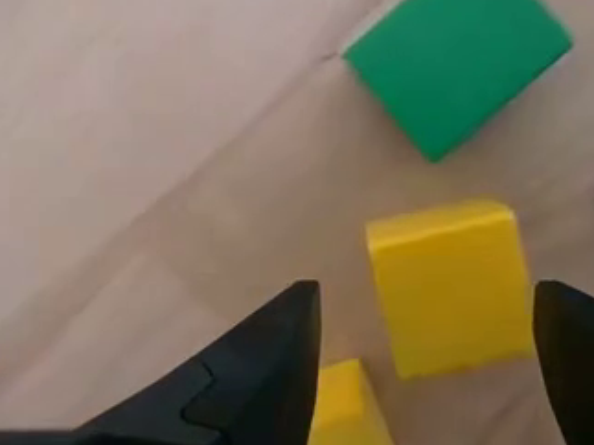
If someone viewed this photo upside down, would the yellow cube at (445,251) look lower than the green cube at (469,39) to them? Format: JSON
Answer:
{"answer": "no"}
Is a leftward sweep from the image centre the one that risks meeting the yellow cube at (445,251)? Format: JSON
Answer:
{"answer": "no"}
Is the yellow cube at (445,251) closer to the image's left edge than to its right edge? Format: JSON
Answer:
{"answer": "no"}
